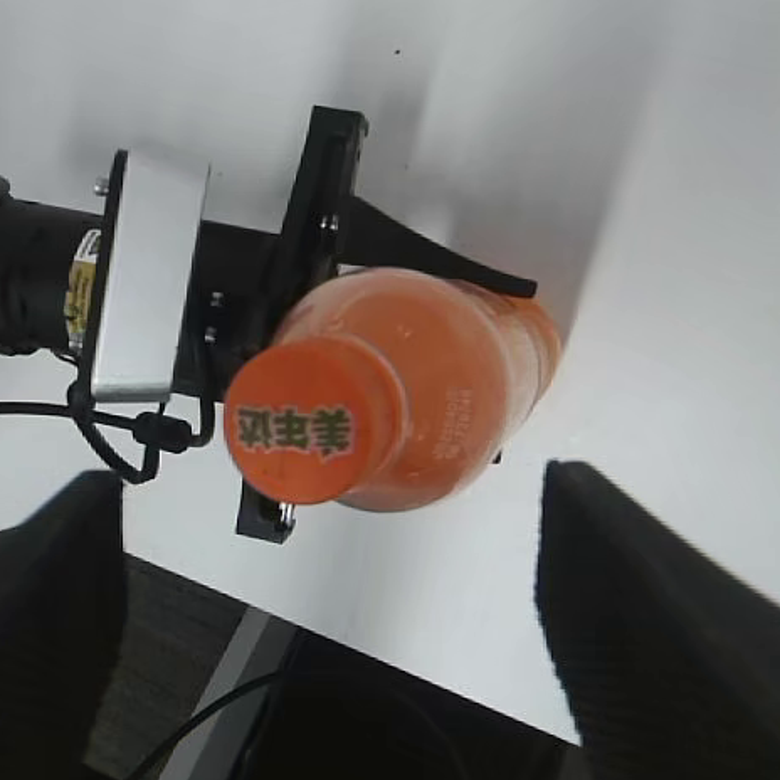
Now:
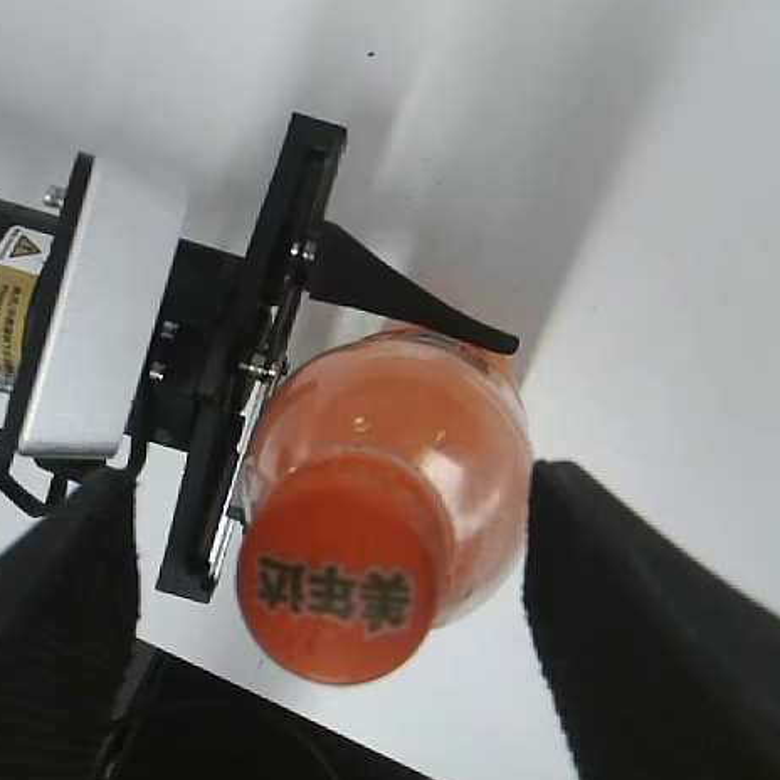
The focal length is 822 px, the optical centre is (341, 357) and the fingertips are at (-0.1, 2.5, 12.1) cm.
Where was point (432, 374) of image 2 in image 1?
[407, 286]
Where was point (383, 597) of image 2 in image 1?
[330, 428]
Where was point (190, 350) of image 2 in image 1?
[236, 314]
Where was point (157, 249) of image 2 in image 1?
[183, 218]
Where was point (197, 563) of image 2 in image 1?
[269, 509]
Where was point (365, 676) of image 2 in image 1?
[324, 495]
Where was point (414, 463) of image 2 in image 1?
[377, 347]
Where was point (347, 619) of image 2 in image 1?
[305, 448]
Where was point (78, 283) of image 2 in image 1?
[123, 253]
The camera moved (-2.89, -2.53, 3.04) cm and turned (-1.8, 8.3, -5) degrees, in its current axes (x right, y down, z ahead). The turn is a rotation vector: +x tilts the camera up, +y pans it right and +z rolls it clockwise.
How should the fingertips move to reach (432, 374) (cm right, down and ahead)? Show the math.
Same point in image 1: (407, 286)
Lens distortion: small
Corrected for the turn = (407, 286) rotated by (1.8, -8.3, 5) degrees = (295, 261)
Shift in x = 295 - 432 = -137 px
Pixels from centre = 295 - 341 = -46 px
Depth = (focal length * move right - pixels from centre * move ahead) / shift = (822 * (-2.89) - (-46) * 3.04) / (-137) = (-2375.58 - (-139.84)) / (-137) = -2235.74 / (-137) = 16.3 cm
Right of the camera = (x - centre x) * depth / focal length = (432 - 341) * 16.3 / 822 = 1.8 cm
Down from the camera = (y - centre y) * depth / focal length = (374 - 357) * 16.3 / 822 = 0.3 cm
From the fingertips = (right, down, depth) - fingertips = (1.8, 0.3, 16.3) - (-0.1, 2.5, 12.1) = (1.9, -2.2, 4.2) cm
Between the fingers? no
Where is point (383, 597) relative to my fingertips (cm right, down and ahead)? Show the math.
Same point in image 1: (330, 428)
Lens distortion: small
Corrected for the turn = (330, 428) rotated by (1.8, -8.3, 5) degrees = (205, 396)
Shift in y = 396 - 597 = -201 px
Pixels from centre = 396 - 357 = 39 px
Depth = (focal length * move down - pixels from centre * move ahead) / shift = (822 * (-2.53) - 39 * 3.04) / (-201) = (-2079.66 - 118.56) / (-201) = -2198.22 / (-201) = 10.9 cm
Right of the camera = (x - centre x) * depth / focal length = (383 - 341) * 10.9 / 822 = 0.6 cm
Down from the camera = (y - centre y) * depth / focal length = (597 - 357) * 10.9 / 822 = 3.2 cm
From the fingertips = (right, down, depth) - fingertips = (0.6, 3.2, 10.9) - (-0.1, 2.5, 12.1) = (0.7, 0.7, -1.2) cm
Between the fingers? yes
